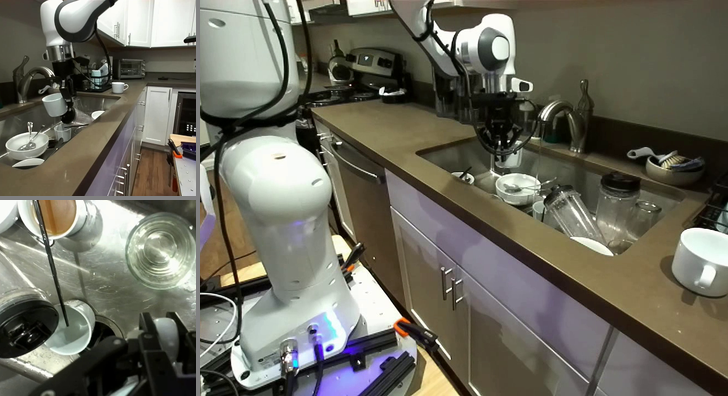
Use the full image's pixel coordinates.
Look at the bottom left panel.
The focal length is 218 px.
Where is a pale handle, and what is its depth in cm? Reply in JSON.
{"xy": [167, 334], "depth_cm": 14.0}
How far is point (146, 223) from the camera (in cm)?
26.0
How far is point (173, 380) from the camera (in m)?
0.08
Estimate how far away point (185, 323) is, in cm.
40.0
